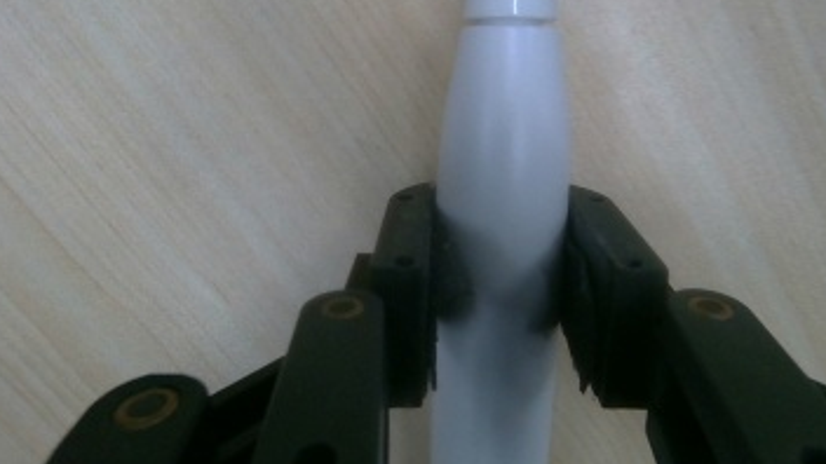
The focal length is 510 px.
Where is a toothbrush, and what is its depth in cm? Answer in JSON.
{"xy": [505, 132], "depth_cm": 7.7}
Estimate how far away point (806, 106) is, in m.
0.107
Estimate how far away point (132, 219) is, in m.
0.115
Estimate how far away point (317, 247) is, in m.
0.116
